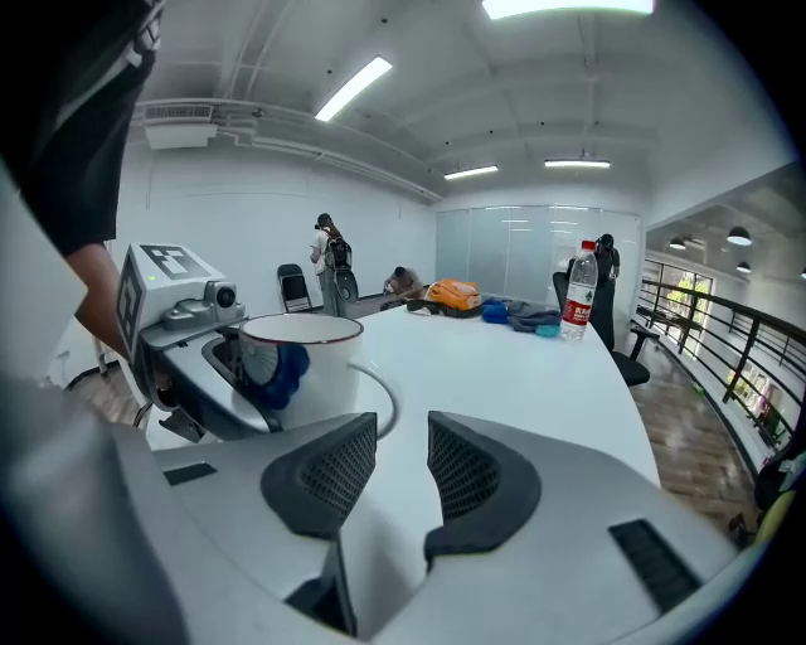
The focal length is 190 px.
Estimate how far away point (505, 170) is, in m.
3.733
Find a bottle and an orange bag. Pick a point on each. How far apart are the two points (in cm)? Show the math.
Bottle: at (569, 328), depth ≈ 36.4 cm
Orange bag: at (455, 294), depth ≈ 54.8 cm
Gap across the image ≈ 25.9 cm
Depth gap = 54.8 - 36.4 = 18.4 cm
Straight-line distance = sqrt(gap across the image^2 + depth gap^2) = sqrt(25.9^2 + 18.4^2) = 31.8 cm
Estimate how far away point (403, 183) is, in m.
3.921
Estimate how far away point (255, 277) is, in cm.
263.8
